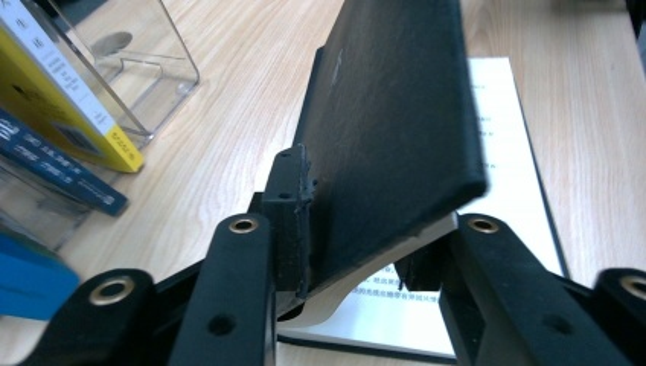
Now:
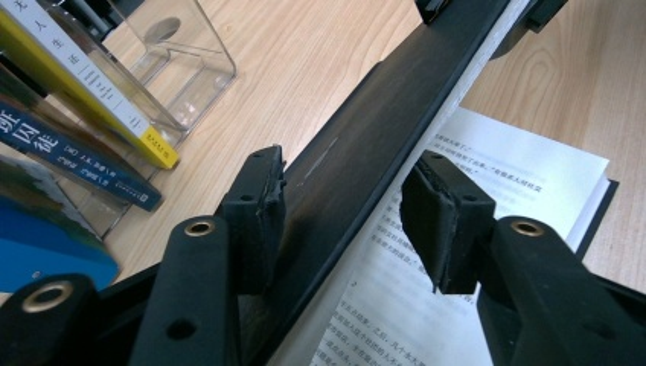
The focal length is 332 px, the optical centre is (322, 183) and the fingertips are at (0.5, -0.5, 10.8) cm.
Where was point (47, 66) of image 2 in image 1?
[3, 50]
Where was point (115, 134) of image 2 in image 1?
[70, 136]
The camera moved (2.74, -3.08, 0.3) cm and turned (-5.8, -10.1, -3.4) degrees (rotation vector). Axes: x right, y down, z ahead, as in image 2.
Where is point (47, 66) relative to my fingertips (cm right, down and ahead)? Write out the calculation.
Match in image 1: (3, 50)
Lens distortion: small
With the camera's turn undone = (3, 50) rotated by (5.8, 10.1, 3.4) degrees = (97, 15)
Disparity in y = 15 − 66 = -51 px
Pixels from centre = 15 − 183 = -168 px
Depth = (focal length × move down − pixels from centre × move ahead) / disparity = (332 × (-3.08) − (-168) × 0.3) / (-51) = (-1022.56 − (-50.4)) / (-51) = -972.16 / (-51) = 19.1 cm
Right of the camera ≈ -16.0 cm
Down from the camera ≈ -6.8 cm
Offset = (right, down, depth) − fingertips = (-16.0, -6.8, 19.1) − (0.5, -0.5, 10.8) = (-16.5, -6.3, 8.3) cm
Between the fingers? no
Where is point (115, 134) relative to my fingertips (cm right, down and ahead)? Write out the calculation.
Match in image 1: (70, 136)
Lens distortion: small
With the camera's turn undone = (70, 136) rotated by (5.8, 10.1, 3.4) degrees = (152, 96)
Disparity in y = 96 − 134 = -38 px
Pixels from centre = 96 − 183 = -87 px
Depth = (focal length × move down − pixels from centre × move ahead) / disparity = (332 × (-3.08) − (-87) × 0.3) / (-38) = (-1022.56 − (-26.1)) / (-38) = -996.46 / (-38) = 26.2 cm
Right of the camera ≈ -16.6 cm
Down from the camera ≈ -3.9 cm
Offset = (right, down, depth) − fingertips = (-16.6, -3.9, 26.2) − (0.5, -0.5, 10.8) = (-17.1, -3.4, 15.4) cm
Between the fingers? no
